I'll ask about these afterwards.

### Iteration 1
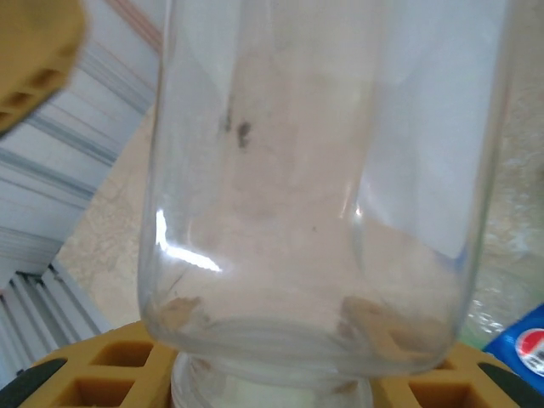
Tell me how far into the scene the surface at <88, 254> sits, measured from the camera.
About 19.9 in

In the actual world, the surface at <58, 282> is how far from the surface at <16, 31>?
About 20.7 in


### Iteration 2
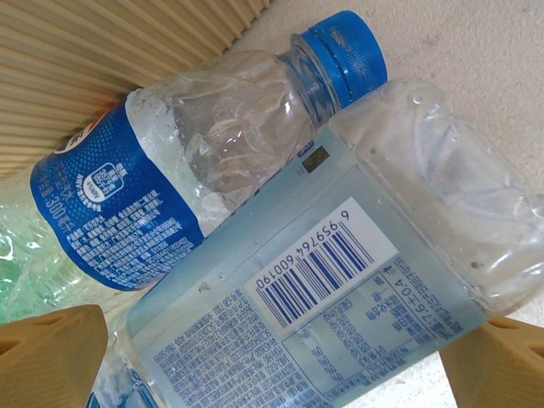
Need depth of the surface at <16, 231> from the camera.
About 4.3 in

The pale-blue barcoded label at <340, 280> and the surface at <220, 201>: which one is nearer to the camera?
The pale-blue barcoded label at <340, 280>

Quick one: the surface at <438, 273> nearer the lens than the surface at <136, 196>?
Yes


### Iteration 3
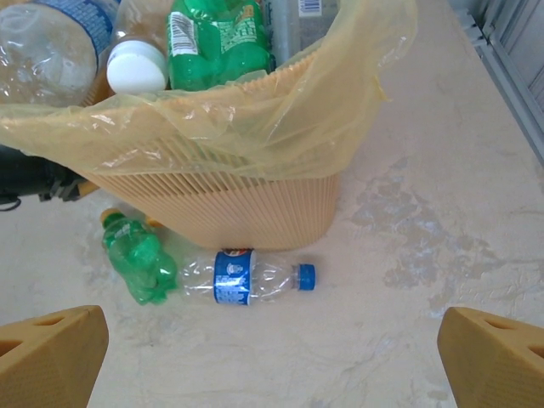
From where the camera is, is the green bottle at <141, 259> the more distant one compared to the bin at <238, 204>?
Yes

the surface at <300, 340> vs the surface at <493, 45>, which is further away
The surface at <493, 45>

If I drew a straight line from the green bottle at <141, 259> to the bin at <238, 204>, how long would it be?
About 7.7 in

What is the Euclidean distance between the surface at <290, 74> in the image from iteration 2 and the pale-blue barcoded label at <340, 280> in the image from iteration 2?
About 2.5 in


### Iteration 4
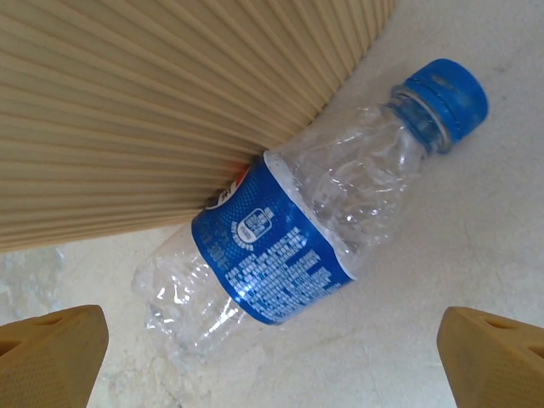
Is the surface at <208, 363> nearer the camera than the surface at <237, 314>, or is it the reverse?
The surface at <237, 314>

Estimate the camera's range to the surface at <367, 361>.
About 5.9 in

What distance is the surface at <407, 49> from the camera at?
About 5.7 in


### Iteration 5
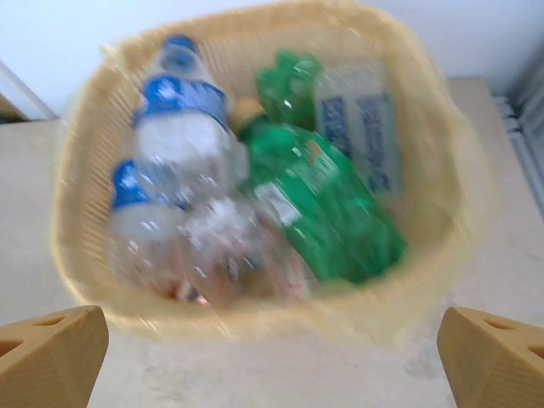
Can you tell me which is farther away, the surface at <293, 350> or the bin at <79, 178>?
The surface at <293, 350>

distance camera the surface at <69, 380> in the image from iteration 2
About 3.1 in

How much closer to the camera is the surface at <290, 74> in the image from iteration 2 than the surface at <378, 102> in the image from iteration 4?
1.9 in

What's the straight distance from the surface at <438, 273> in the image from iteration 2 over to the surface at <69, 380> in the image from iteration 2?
About 3.4 in

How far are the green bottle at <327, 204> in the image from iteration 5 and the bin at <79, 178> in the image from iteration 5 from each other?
About 6.6 in

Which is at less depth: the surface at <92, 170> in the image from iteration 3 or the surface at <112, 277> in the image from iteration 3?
The surface at <92, 170> in the image from iteration 3

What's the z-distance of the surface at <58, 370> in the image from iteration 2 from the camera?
About 3.0 in

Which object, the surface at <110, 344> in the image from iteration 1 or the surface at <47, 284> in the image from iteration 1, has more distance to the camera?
The surface at <47, 284> in the image from iteration 1

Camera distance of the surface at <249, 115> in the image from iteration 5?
About 9.7 in

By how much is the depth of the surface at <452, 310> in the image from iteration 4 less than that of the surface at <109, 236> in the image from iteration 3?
12.9 in

